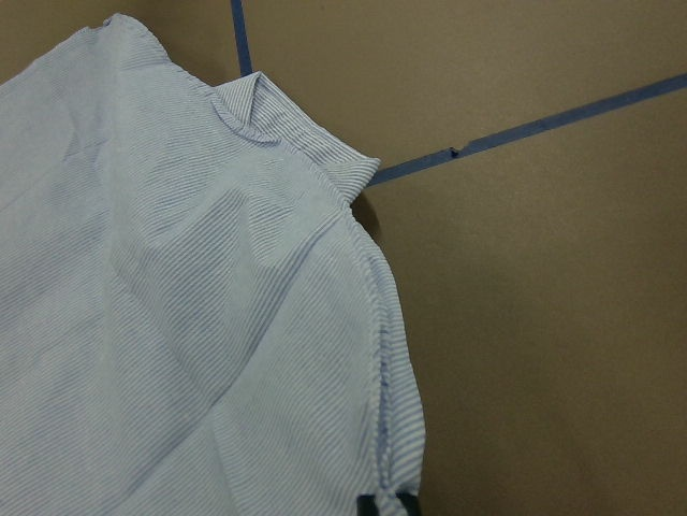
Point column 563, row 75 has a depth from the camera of 32.5 centimeters.
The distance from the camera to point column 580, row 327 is 25.2 centimeters.
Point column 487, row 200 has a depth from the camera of 29.7 centimeters.
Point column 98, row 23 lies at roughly 48.2 centimeters from the camera.
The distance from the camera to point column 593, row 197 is 28.1 centimeters.
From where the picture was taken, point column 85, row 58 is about 40.7 centimeters away.
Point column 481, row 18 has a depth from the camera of 36.5 centimeters.
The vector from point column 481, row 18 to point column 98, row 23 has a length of 36.4 centimeters.
